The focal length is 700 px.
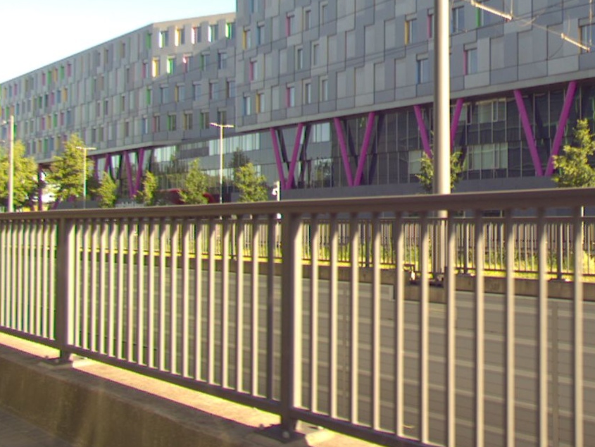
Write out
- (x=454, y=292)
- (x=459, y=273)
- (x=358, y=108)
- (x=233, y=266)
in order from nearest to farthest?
1. (x=454, y=292)
2. (x=459, y=273)
3. (x=233, y=266)
4. (x=358, y=108)

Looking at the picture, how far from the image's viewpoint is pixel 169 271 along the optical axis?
66.5 feet

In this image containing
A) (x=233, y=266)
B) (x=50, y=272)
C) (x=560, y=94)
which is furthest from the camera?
(x=560, y=94)

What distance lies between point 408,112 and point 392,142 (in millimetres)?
3707

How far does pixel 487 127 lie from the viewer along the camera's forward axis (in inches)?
2219

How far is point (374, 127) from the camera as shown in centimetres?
6682

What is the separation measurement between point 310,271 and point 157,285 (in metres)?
6.60

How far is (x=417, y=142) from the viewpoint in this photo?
205 ft

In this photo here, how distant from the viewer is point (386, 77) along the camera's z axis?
6376 centimetres

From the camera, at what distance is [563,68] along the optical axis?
161 ft

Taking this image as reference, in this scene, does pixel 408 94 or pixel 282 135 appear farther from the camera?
pixel 282 135

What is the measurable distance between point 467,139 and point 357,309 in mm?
46579

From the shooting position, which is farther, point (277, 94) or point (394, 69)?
point (277, 94)

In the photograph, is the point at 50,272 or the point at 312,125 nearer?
the point at 50,272

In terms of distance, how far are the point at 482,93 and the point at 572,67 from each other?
827cm

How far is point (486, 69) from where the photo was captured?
54659mm

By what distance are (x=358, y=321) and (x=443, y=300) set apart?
2.24m

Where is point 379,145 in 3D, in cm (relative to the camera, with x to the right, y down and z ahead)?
(782, -719, 6626)

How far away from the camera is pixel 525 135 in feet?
171

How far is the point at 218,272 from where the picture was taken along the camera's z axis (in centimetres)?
1830

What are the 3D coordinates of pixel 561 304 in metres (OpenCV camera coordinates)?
(4.12, 1.25, 10.50)

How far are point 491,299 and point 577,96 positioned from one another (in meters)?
43.6

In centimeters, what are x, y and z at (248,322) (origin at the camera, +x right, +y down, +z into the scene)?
(-106, 225, 1713)
